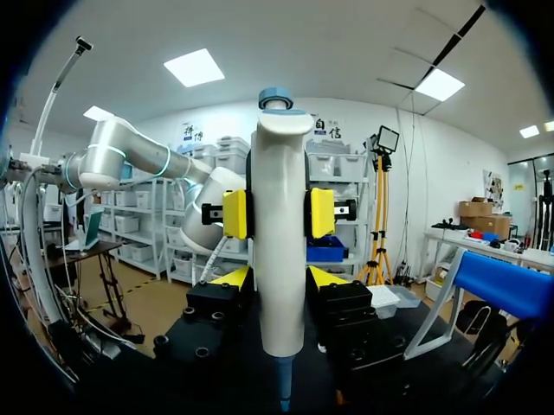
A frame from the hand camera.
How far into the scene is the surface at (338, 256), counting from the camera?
~165.2 cm
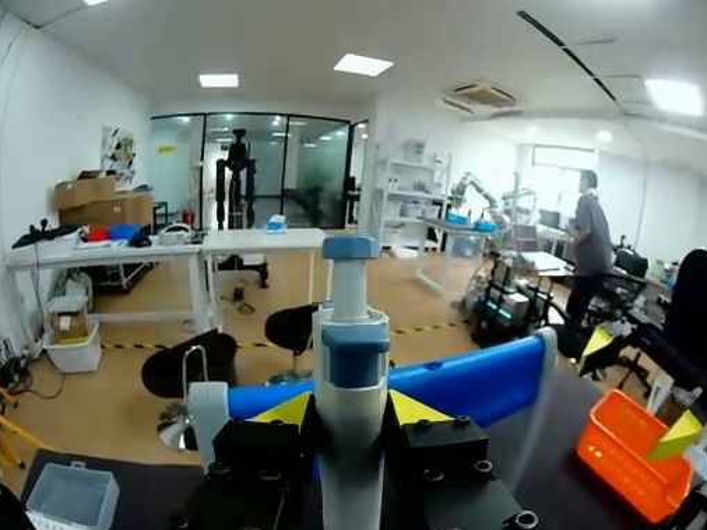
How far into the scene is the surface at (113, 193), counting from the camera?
~264.5 cm
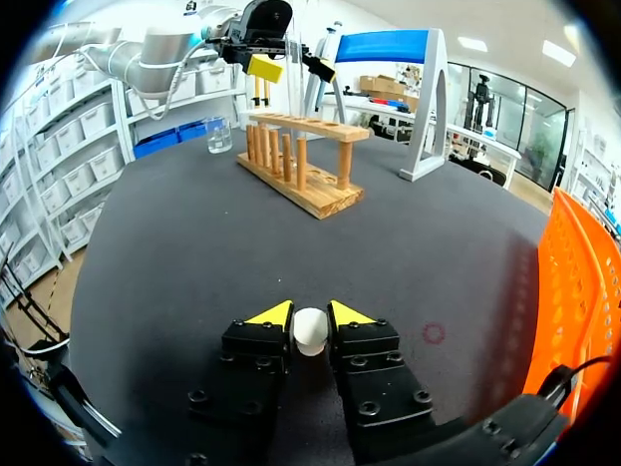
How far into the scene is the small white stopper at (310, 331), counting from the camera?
~9.5 cm
